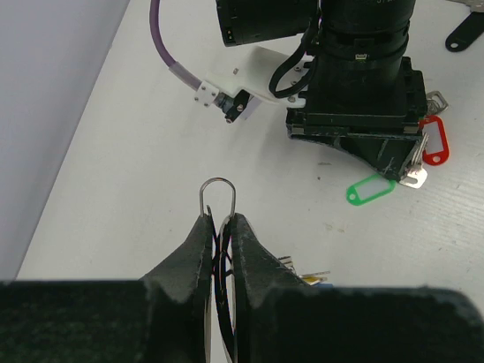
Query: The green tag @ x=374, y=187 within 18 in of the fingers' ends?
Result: yes
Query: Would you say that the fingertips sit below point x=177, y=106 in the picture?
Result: yes
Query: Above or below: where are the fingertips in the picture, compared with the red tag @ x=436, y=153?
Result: below
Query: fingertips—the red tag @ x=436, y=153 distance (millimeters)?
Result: roughly 261 mm
